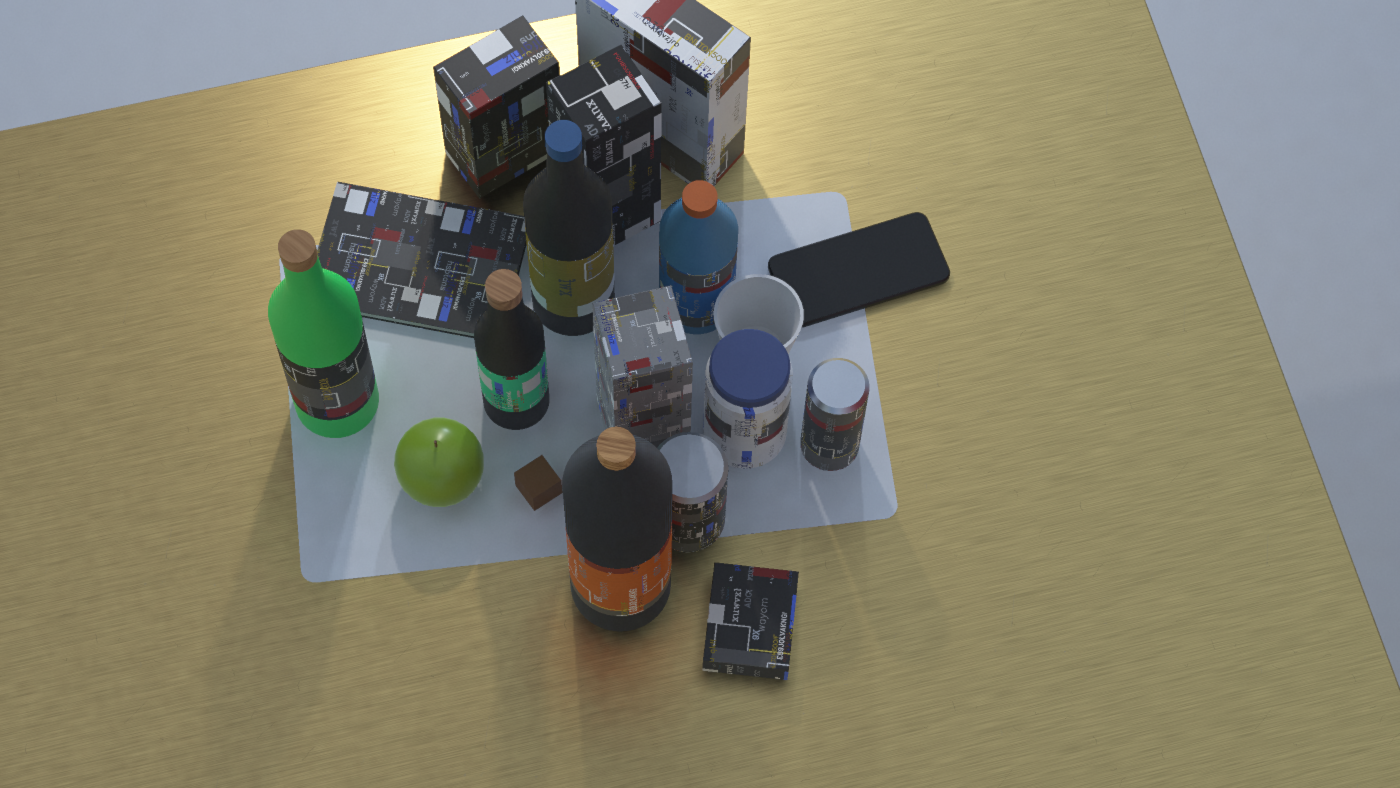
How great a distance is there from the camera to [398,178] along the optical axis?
2530 mm

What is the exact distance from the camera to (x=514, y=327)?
2268 mm

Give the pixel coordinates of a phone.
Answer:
(863, 267)

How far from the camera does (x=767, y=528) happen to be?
2391 millimetres

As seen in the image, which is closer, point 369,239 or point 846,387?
point 846,387

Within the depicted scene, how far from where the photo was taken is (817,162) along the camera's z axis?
100.14 inches

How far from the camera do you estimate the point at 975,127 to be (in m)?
2.562

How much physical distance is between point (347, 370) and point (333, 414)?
0.078 m

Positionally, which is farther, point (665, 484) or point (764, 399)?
point (764, 399)

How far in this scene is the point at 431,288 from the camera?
2.470m

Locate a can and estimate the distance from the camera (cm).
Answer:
(696, 489), 227.3 cm

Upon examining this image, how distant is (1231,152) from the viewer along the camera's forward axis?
3.345 m

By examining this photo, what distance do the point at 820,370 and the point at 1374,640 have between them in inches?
21.33

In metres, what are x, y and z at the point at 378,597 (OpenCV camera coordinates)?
(-0.281, 0.178, 2.360)

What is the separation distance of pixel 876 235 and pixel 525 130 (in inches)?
13.30

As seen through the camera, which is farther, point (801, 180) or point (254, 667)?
point (801, 180)

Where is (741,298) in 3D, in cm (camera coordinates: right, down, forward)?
(3.7, -8.6, 242.5)

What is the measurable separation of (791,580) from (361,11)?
1.346 meters

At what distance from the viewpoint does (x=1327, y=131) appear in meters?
3.360
